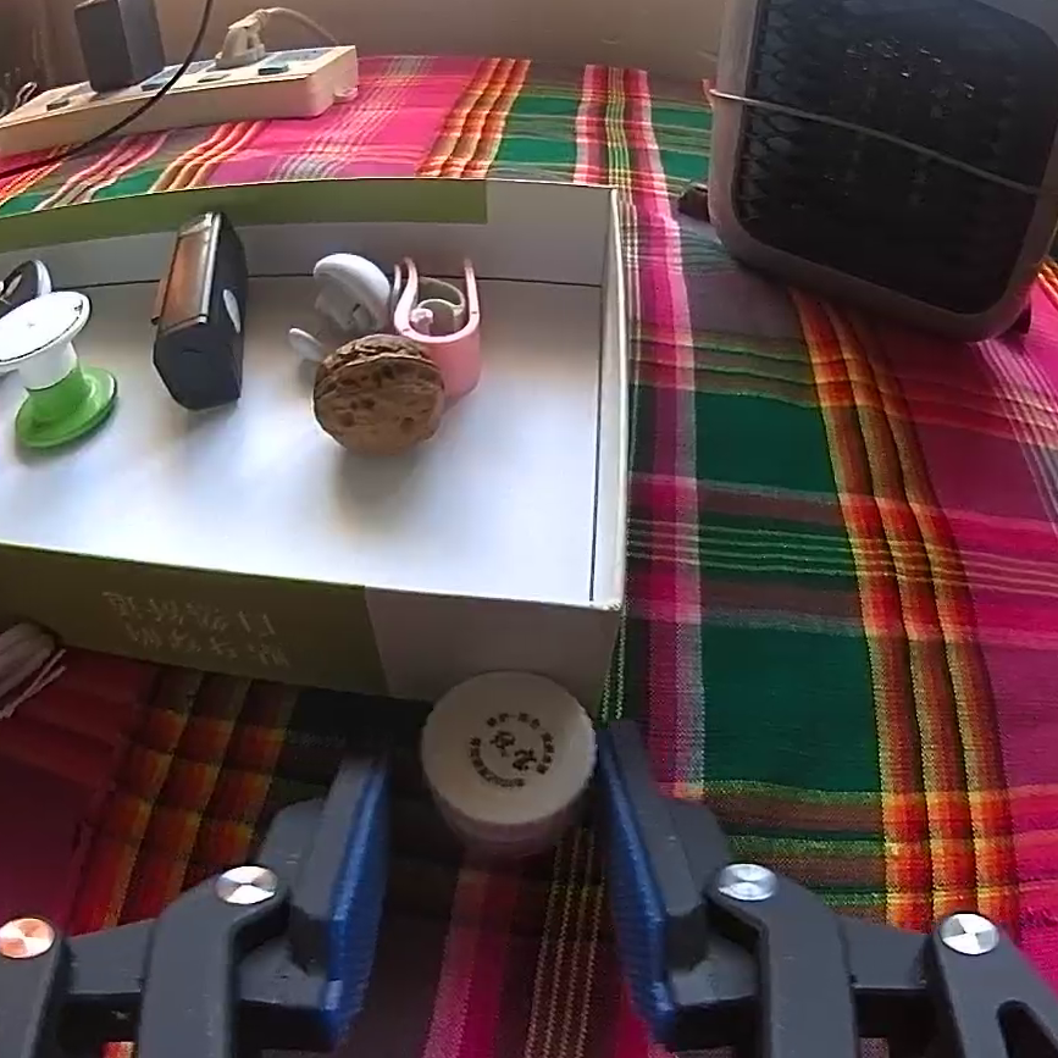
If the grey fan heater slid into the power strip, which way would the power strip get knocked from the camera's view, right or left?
Left.

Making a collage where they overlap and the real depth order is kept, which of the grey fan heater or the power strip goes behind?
The power strip.

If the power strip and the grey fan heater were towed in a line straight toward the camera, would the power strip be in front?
No.

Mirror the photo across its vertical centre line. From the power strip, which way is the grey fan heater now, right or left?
Left.

